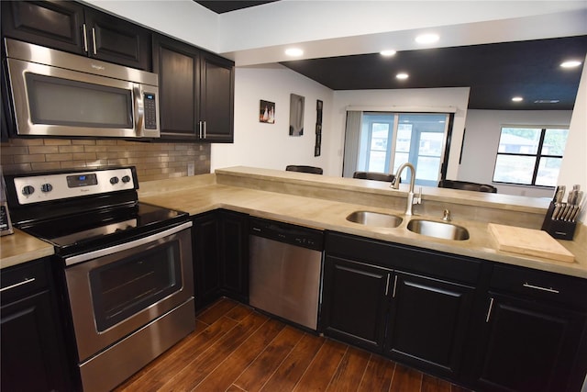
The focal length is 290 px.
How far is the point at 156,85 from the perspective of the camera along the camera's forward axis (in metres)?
1.96

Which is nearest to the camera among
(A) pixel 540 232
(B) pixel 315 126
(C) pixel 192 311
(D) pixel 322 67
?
(A) pixel 540 232

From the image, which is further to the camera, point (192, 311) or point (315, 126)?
point (315, 126)

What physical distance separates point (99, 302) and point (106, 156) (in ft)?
3.53

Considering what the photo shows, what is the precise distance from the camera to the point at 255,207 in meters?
2.19

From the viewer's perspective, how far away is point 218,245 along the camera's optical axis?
7.66 feet

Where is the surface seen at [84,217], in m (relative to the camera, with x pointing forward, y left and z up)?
(1.81, 1.31, -0.13)

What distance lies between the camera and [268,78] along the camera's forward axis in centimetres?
370

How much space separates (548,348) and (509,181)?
731 cm

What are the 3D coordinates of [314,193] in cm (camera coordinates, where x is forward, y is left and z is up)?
(258, -18, 2)

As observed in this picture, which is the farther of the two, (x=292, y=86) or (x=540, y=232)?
(x=292, y=86)

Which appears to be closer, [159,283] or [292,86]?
[159,283]

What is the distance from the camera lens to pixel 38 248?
1310 mm

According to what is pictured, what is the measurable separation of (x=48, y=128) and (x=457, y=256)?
2.25 metres

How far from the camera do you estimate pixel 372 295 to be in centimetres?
183

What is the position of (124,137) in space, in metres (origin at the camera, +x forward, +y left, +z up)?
(1.83, 1.07, 0.37)

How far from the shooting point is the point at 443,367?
1.71m

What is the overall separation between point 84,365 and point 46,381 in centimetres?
16

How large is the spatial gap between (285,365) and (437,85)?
4.85m

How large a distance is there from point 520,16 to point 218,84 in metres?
2.11

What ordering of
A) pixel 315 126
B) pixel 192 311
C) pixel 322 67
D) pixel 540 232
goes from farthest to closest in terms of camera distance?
1. pixel 315 126
2. pixel 322 67
3. pixel 192 311
4. pixel 540 232

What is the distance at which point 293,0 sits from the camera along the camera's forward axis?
2.12 meters

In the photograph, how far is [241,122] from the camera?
131 inches
